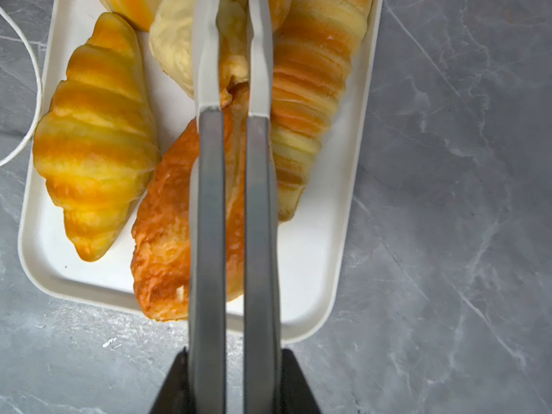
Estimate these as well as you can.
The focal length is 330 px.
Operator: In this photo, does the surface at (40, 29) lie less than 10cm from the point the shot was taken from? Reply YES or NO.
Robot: NO
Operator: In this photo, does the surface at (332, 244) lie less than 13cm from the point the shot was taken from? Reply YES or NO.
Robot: NO
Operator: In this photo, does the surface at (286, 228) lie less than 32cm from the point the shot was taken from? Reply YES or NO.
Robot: YES
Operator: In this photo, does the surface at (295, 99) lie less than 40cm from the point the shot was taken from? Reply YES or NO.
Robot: YES
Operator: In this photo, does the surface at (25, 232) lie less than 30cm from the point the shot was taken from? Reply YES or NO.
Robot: YES
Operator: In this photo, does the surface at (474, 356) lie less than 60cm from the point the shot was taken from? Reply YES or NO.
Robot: YES
